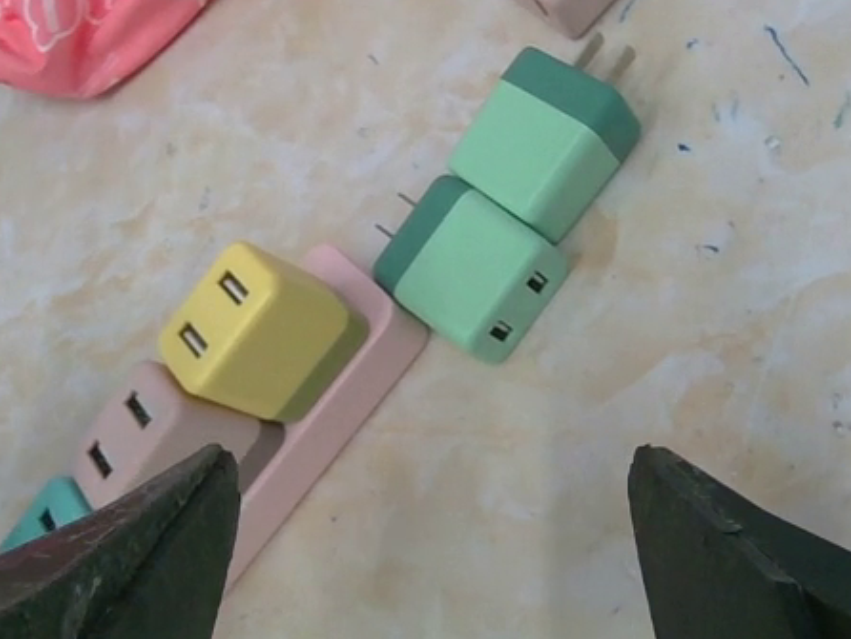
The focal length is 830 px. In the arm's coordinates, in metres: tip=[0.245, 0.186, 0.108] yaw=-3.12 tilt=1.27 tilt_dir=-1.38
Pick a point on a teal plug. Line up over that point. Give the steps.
Teal plug: pixel (474, 273)
Where the gripper would land: (610, 527)
Error right in the image ≈ -0.026 m
Error up in the image ≈ 0.071 m
Image right, in the arm's axes = (cos(yaw), sin(yaw)) = (cos(-3.12), sin(-3.12)) = (-1.000, -0.022)
Image up, in the arm's axes = (-sin(yaw), cos(yaw)) = (0.022, -1.000)
Move = error right × image right + error up × image up = -0.026 × (-1.000, -0.022) + 0.071 × (0.022, -1.000) = (0.028, -0.070) m
Target = tip + move = (0.245, 0.186) + (0.028, -0.070) = (0.273, 0.116) m
Length of the move = √(0.028² + (-0.070)²) = 0.075 m
Lined up before the move (within 0.02 m)? 0.075 ≥ 0.02, so no
